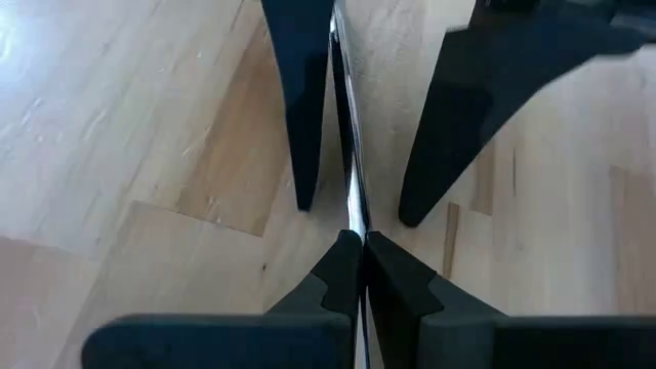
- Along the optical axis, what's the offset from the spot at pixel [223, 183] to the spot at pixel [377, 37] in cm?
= 3.9
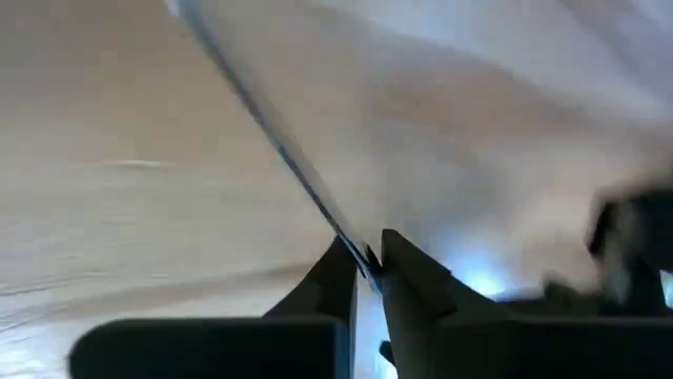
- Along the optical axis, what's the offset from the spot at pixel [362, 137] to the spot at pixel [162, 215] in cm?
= -2.3
